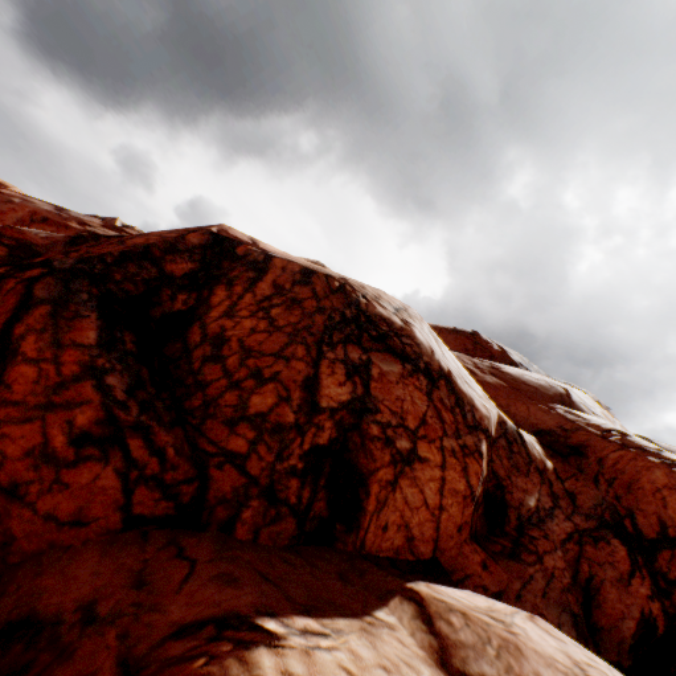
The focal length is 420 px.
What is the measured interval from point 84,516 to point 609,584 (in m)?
13.2

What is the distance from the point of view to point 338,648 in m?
5.43

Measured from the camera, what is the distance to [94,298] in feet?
27.8

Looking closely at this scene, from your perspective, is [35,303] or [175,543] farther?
[35,303]

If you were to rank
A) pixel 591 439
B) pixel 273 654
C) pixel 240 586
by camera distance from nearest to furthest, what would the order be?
pixel 273 654, pixel 240 586, pixel 591 439

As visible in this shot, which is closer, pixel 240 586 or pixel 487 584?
pixel 240 586

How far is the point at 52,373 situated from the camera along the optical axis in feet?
24.7

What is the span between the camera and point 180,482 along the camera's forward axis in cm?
723

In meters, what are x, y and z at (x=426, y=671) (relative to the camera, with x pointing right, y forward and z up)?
(1.23, 5.81, -4.59)

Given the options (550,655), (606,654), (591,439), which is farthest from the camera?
(591,439)

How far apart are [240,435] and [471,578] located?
6457mm

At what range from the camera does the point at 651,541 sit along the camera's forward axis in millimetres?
12313

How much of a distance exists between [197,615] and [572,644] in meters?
6.40

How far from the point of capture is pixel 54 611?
579 cm

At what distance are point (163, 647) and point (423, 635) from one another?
3787 millimetres

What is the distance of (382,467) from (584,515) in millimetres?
8437

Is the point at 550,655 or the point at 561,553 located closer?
the point at 550,655

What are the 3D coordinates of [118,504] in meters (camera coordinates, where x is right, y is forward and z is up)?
(-3.51, 7.03, -2.68)

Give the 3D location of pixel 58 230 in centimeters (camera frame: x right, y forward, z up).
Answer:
(-715, 1127, 275)

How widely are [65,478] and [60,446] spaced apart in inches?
20.6

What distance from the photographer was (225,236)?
35.2 ft

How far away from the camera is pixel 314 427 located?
8.08 m

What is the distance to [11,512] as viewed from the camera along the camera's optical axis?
22.6 feet
